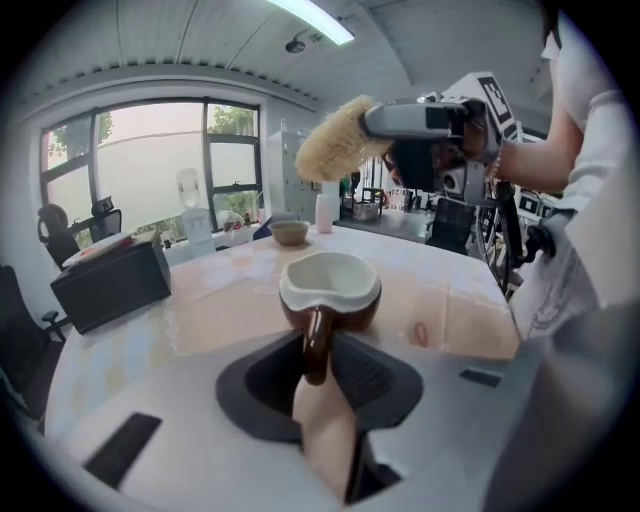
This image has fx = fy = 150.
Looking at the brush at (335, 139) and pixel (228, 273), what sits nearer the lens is the brush at (335, 139).
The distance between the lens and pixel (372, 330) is 15.0 centimetres.
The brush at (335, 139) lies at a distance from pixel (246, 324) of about 20.8 centimetres.
